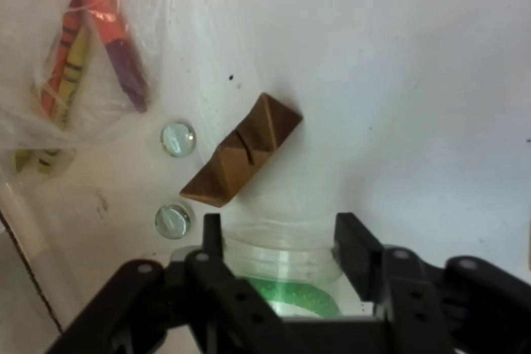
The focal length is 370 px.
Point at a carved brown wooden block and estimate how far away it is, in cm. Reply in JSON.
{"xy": [243, 153], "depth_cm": 16.6}
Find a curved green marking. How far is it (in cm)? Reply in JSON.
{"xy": [291, 291], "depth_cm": 19.2}
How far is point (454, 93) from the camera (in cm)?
15.3
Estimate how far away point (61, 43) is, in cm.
18.2
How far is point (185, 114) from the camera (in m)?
0.187
